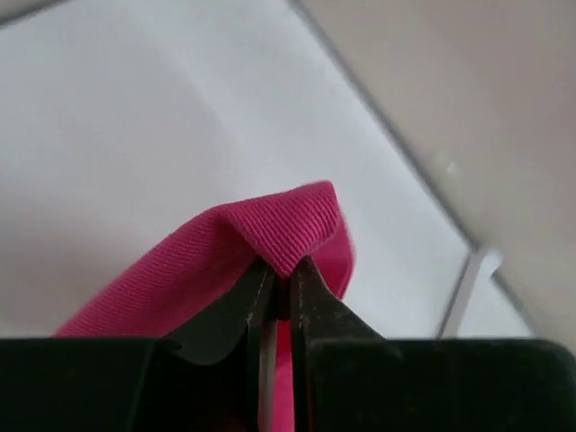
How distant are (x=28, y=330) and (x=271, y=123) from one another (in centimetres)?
27.4

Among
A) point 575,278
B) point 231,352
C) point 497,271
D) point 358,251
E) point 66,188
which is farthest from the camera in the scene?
point 497,271

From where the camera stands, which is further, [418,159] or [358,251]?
[418,159]

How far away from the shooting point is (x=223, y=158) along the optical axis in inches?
16.14

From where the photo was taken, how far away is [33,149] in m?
0.327

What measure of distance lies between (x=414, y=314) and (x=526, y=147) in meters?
0.220

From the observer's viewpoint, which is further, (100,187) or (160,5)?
(160,5)

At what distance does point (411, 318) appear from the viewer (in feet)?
1.635

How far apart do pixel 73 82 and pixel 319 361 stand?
1.243 ft

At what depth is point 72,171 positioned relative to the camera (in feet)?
1.109

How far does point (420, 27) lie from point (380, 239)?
227 mm

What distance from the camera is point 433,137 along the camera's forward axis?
524 mm

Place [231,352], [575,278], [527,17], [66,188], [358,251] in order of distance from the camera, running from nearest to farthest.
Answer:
1. [231,352]
2. [66,188]
3. [527,17]
4. [358,251]
5. [575,278]

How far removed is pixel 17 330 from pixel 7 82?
0.583 ft

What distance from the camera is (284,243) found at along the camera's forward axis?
0.398 ft

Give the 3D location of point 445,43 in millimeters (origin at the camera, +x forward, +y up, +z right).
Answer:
(441, 175, 159)

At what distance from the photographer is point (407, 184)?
1.777ft

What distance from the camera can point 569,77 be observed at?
1.308ft

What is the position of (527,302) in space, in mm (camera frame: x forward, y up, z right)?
(625, -124, 346)

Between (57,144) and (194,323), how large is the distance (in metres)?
0.303

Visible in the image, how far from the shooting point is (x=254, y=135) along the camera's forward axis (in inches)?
17.06

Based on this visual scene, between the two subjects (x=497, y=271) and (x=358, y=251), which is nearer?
(x=358, y=251)

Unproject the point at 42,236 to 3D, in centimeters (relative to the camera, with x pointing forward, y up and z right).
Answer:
(31.9, -1.5, -17.4)
